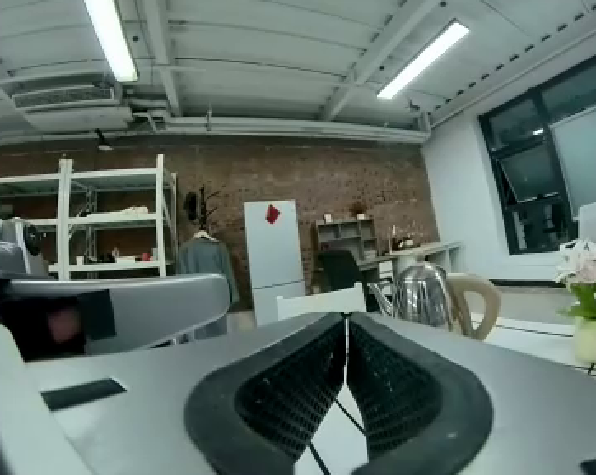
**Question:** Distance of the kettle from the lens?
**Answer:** 0.39 m

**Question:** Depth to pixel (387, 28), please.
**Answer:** 1.60 m

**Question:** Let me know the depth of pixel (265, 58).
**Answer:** 2.09 m

